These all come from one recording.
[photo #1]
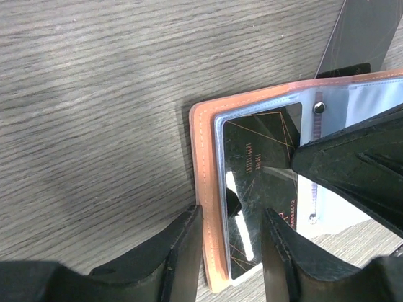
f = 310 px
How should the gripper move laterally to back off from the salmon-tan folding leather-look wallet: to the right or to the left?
Left
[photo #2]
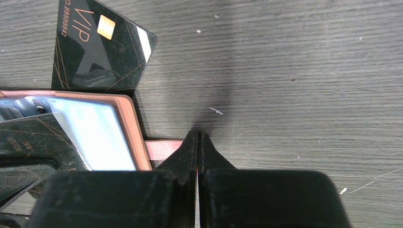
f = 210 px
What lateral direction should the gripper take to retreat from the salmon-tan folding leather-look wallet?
Right
